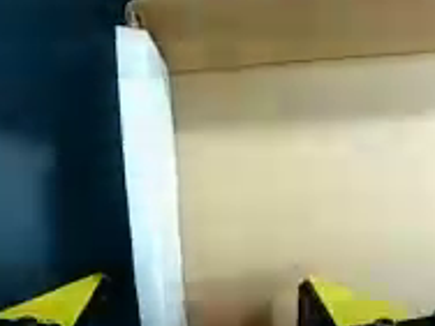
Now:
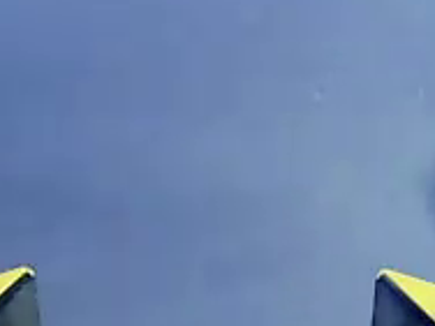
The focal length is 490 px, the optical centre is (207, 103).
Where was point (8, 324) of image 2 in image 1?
on the gripper
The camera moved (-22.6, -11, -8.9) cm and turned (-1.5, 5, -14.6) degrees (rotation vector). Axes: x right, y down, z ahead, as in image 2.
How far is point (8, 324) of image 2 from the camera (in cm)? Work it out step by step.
Same point in image 1: it moves with the camera, so can't triangulate
Depth ≈ 9.2 cm
